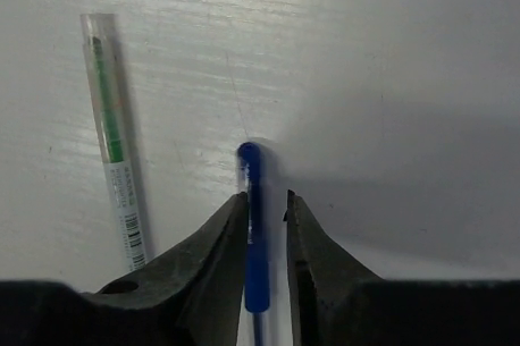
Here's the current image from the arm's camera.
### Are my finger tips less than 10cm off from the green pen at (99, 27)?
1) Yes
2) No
1)

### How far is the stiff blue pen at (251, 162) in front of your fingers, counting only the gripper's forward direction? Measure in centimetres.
1.7cm.

